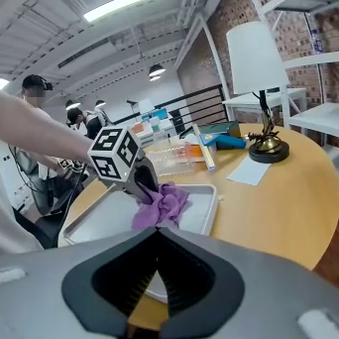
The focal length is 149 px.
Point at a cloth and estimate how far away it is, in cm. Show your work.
Pixel: (164, 203)
Opposite edges: (137, 209), (187, 202)
Span in pixels = √((187 - 137)² + (209 - 202)²) = 50 px
Physical span ≈ 12.2 cm
Distance = focal length · physical span / span in pixels = 149 · 12.2 / 50 = 36.4 cm
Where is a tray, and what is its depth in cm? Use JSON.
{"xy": [97, 218], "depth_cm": 41.8}
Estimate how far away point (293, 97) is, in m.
1.024
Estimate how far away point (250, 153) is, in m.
0.443
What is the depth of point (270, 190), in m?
0.296
